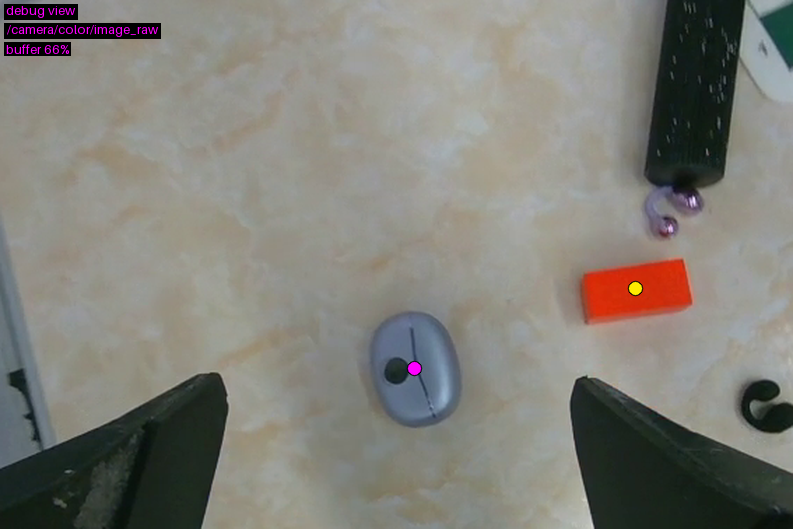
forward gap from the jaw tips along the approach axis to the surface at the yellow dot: 12.8 centimeters
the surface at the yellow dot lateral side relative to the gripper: Right
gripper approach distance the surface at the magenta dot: 10.5 centimeters
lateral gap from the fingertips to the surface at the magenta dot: Right 1.1 centimeters
